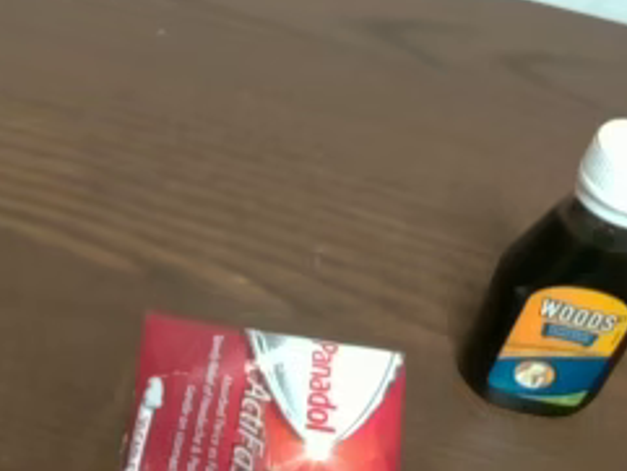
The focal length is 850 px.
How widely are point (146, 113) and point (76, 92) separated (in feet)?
0.121

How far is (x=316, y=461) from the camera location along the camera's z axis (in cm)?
24.1

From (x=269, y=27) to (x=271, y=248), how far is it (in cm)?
19.1

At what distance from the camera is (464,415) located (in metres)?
0.306

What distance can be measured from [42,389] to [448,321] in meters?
0.156

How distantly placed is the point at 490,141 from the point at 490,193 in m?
0.046

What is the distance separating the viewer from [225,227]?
36.0cm

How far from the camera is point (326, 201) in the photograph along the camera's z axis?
1.264 ft

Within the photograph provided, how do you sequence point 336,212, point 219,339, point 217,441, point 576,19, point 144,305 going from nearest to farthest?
1. point 217,441
2. point 219,339
3. point 144,305
4. point 336,212
5. point 576,19

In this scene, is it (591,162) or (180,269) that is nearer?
(591,162)

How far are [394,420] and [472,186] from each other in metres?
0.187

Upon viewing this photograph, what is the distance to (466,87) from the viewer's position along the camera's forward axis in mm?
486

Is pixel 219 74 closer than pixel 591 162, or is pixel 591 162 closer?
pixel 591 162

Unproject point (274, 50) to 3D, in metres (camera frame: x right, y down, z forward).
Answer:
(-0.022, -0.105, 0.479)

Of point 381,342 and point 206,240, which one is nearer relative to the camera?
point 381,342

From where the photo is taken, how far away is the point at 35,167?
0.369m

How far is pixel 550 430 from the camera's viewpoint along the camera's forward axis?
0.308 meters

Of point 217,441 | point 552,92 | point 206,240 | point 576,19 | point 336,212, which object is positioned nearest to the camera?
point 217,441

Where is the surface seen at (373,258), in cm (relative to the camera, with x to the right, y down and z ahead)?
(2.6, 1.0, 36.1)

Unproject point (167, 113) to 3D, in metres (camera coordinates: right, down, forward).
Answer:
(-0.071, -0.060, 0.416)

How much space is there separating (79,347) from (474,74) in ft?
0.980

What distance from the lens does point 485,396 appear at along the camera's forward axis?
311 mm

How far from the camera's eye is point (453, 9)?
0.562 meters
